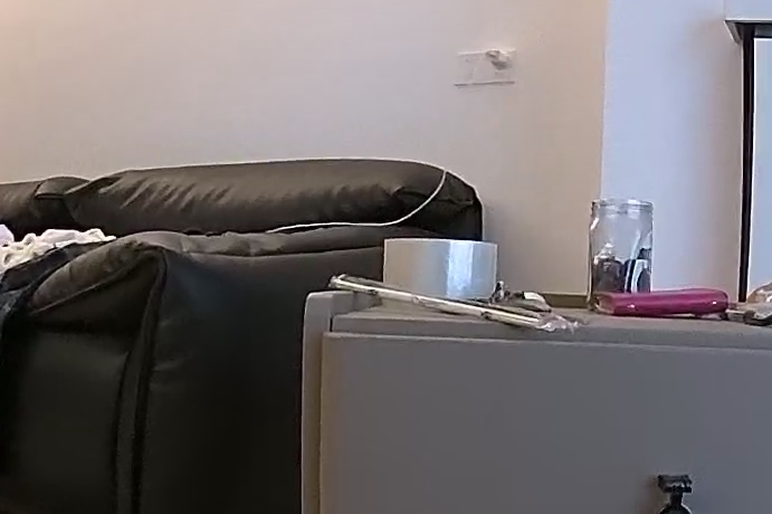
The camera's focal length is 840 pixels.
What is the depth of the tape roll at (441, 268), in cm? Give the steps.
Real size ≈ 9.3 cm
Edges: (383, 266), (498, 271)
Size in pixels = √((498 − 383)² + (271 − 266)²) = 115 px
Distance = focal length × real size ÷ size in pixels = 840 × 9.3 ÷ 115 = 67.9 cm
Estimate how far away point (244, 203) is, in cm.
196.6
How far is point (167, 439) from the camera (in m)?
1.058
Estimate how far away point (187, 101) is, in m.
2.451
